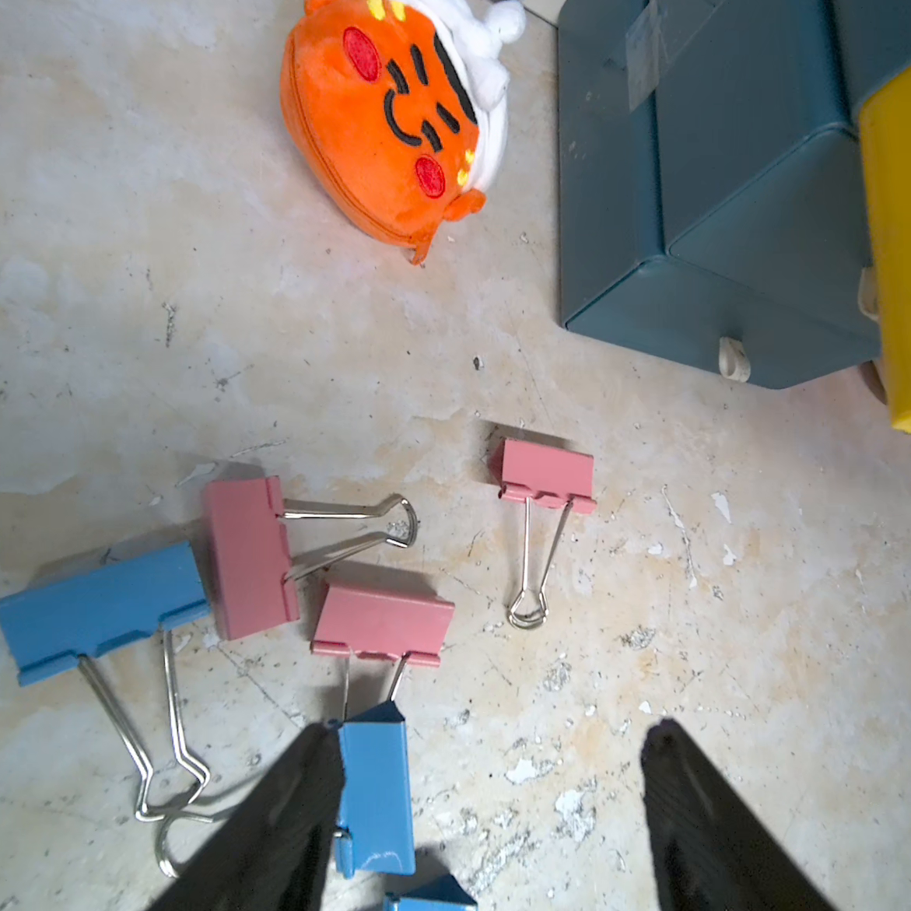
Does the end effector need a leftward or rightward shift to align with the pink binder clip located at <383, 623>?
Left
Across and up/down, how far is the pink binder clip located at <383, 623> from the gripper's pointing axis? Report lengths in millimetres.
46 millimetres left, 58 millimetres down
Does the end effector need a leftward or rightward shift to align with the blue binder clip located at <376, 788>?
Left
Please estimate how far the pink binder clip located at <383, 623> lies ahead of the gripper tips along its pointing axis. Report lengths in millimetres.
Approximately 89 millimetres
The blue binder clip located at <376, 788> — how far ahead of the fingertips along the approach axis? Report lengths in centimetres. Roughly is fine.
Approximately 5 centimetres
